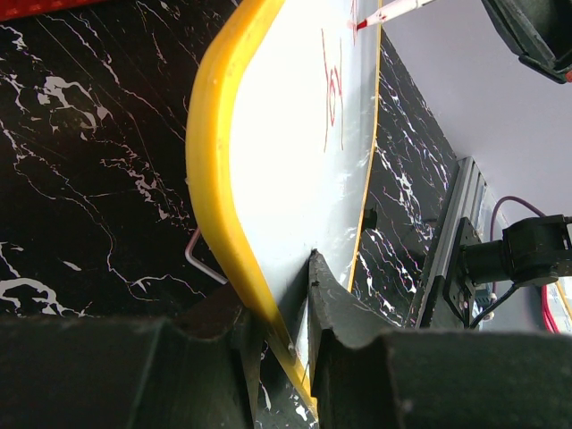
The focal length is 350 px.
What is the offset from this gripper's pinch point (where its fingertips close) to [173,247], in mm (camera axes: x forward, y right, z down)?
(99, -79, 2)

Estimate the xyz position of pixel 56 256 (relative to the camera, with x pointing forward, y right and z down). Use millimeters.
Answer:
(199, -133, 22)

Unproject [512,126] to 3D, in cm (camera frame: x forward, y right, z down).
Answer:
(69.2, 45.2, -18.3)

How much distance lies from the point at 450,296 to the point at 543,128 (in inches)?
16.86

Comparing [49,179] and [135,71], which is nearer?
[49,179]

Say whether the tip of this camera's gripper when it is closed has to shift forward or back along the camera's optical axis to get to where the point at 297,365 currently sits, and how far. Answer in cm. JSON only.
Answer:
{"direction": "back", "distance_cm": 2.2}

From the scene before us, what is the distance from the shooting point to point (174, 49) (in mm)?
298

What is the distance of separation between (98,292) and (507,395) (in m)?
0.22

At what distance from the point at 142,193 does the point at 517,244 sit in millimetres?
491

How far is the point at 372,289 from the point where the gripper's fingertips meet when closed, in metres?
0.27

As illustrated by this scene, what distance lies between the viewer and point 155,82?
0.28 m

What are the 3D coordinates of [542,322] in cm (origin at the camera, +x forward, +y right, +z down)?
(77.6, 57.6, 23.5)

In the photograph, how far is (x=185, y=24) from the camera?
314mm

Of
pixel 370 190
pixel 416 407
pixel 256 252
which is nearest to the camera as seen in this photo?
pixel 416 407

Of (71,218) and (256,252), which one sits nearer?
(256,252)

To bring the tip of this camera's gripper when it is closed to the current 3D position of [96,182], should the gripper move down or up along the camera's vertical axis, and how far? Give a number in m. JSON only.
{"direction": "up", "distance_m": 0.042}

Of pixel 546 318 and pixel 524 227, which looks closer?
pixel 524 227

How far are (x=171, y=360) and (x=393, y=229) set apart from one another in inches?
17.51

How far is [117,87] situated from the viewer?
253 millimetres

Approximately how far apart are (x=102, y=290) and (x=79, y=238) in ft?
0.12

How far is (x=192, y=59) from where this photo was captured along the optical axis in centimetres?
30.8

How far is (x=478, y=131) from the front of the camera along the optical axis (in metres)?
0.73

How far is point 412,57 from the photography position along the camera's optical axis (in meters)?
0.69

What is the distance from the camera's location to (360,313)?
0.302 feet

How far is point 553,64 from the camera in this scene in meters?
0.20

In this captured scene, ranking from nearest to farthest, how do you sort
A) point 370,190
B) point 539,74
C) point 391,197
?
1. point 370,190
2. point 391,197
3. point 539,74

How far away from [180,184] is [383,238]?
0.885 ft
